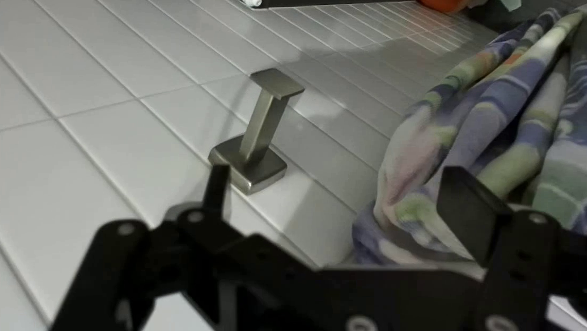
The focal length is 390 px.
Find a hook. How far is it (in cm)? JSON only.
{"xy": [264, 128], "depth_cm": 29.8}
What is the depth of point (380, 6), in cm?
101.2
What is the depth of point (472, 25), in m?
1.241
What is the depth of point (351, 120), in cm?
46.5
